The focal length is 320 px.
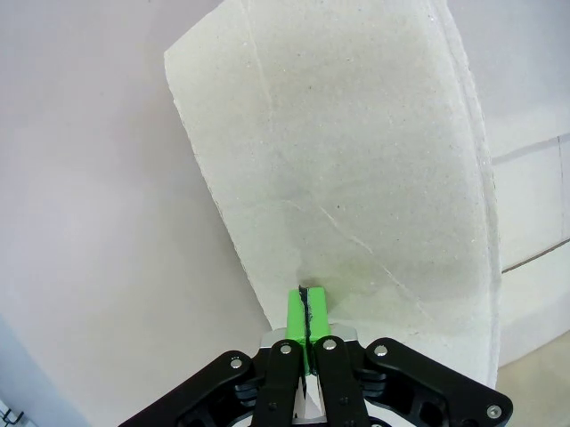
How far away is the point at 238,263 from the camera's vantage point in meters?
0.222

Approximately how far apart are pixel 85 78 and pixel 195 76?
11.5 cm

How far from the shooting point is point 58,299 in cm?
25.1

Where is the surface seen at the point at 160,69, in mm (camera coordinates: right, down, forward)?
(-77, -93, 179)

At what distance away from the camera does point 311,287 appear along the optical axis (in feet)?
0.494

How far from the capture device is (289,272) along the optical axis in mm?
154

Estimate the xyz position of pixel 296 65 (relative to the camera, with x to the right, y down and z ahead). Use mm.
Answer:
(5, -56, 111)

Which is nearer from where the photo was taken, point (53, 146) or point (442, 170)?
point (442, 170)

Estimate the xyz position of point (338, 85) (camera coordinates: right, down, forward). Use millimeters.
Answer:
(20, -47, 107)

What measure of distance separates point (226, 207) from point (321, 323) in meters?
0.072

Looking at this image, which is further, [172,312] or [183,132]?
[172,312]

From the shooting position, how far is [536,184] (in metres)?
0.186

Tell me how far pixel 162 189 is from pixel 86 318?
16.1 centimetres

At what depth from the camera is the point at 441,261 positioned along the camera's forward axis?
11.7 centimetres

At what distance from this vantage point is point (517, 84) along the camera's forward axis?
6.43 inches

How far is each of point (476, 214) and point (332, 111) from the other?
0.213ft

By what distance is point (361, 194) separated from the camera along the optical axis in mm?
121

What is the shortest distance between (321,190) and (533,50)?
19.2cm

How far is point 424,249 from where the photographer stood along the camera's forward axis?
118mm

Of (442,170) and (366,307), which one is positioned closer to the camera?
(442,170)

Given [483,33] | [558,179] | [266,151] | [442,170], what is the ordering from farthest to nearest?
[558,179], [483,33], [266,151], [442,170]

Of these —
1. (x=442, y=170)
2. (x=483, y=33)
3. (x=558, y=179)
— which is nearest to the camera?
(x=442, y=170)

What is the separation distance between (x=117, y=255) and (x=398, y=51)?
0.758ft
